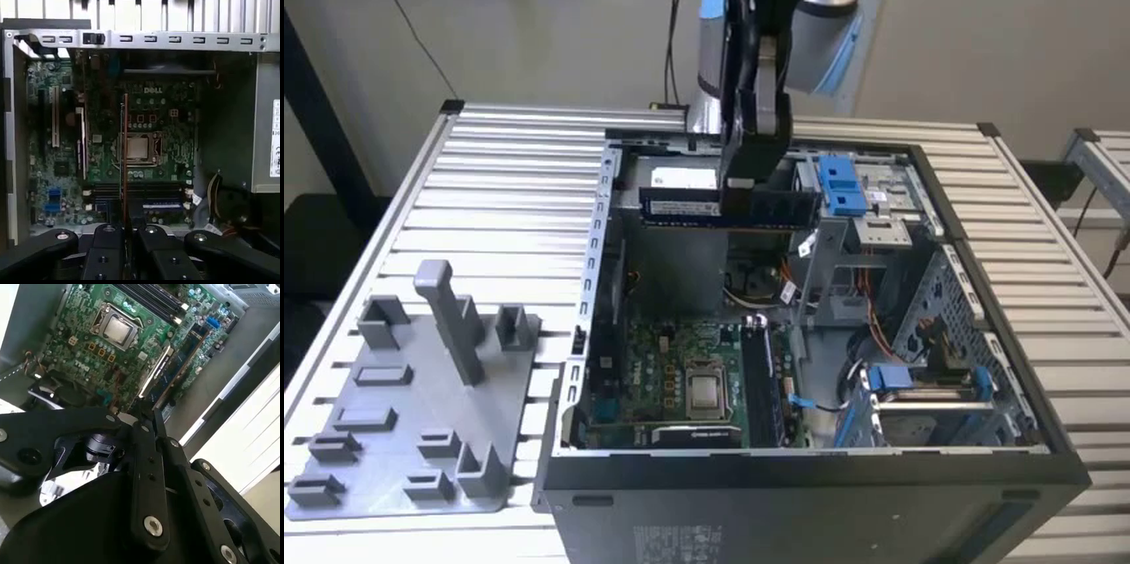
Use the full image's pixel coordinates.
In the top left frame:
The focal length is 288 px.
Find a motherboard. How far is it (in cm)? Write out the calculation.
Pixel: (64, 165)
Edge pixels: (29, 142), (193, 138)
Size in pixels = √((193 − 29)² + (142 − 138)²) = 164 px
Actual size ≈ 24.3 cm
Depth = focal length × actual size ÷ size in pixels = 288 × 24.3 ÷ 164 = 42.7 cm
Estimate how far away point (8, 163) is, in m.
0.267
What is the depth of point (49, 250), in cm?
10.0
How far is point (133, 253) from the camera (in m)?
0.123
